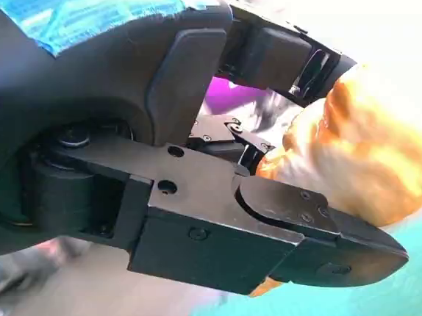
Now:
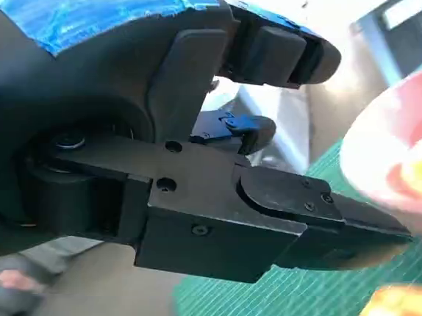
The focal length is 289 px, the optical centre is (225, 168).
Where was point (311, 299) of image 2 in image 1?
out of view
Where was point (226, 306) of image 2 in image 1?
out of view
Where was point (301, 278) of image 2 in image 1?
out of view
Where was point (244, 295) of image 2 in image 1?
out of view
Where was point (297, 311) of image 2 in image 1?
out of view
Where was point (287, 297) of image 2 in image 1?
out of view
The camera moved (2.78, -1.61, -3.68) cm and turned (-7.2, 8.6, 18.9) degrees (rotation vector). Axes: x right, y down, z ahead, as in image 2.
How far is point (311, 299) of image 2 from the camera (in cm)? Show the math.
In image 1: out of view, so can't triangulate
Depth by eye ≈ 29.1 cm
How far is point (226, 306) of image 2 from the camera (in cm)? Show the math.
In image 1: out of view, so can't triangulate
Depth by eye ≈ 35.9 cm
